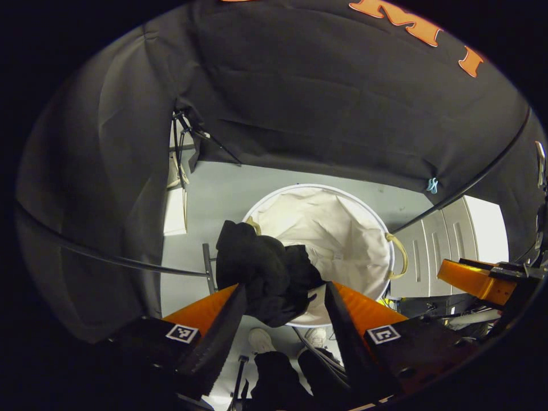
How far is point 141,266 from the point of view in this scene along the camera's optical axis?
30.6cm

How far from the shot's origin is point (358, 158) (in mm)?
990

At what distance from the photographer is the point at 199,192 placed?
35.45 inches

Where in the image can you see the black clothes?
(264, 277)

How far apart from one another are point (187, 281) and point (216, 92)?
3.089ft

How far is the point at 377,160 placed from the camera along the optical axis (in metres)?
0.981

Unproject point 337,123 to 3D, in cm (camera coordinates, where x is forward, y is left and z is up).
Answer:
(79.2, -30.9, 47.3)

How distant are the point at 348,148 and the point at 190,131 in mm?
864

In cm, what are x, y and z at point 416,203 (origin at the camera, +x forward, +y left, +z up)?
(115.6, -115.9, 2.4)

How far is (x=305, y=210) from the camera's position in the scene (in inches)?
21.44

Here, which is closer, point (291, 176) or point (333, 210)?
point (333, 210)

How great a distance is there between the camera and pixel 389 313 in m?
0.077

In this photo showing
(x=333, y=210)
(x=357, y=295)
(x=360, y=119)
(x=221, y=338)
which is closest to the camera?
(x=221, y=338)

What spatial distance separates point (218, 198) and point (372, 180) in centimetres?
99.6

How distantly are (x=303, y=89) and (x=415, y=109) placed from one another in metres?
0.555

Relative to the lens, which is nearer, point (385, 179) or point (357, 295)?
point (357, 295)

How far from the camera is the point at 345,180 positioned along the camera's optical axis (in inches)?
44.28

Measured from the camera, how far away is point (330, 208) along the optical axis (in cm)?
52.3
